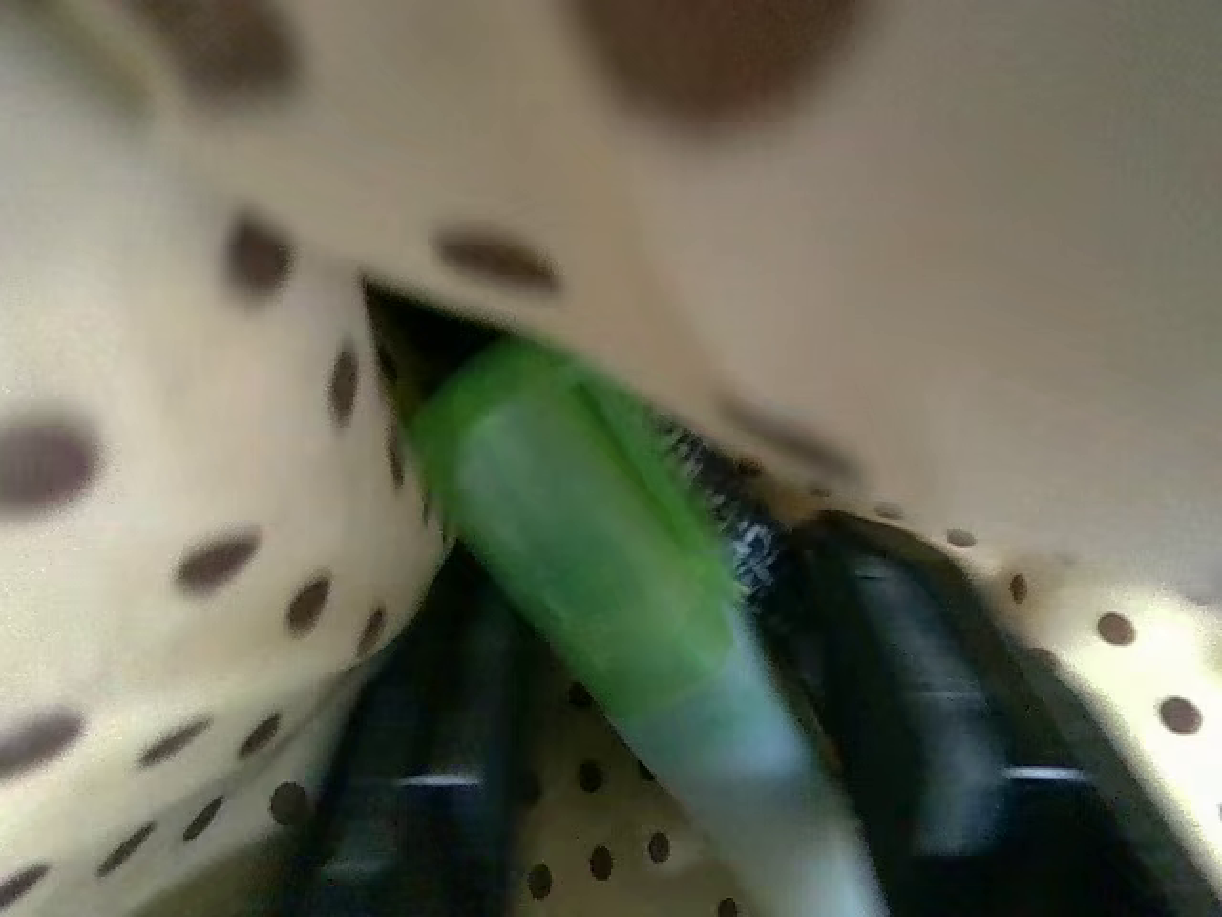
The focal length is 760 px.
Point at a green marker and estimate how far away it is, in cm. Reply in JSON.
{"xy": [590, 556], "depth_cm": 7.0}
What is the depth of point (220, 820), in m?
0.071
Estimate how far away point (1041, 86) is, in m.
0.046
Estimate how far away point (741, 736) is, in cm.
7.6
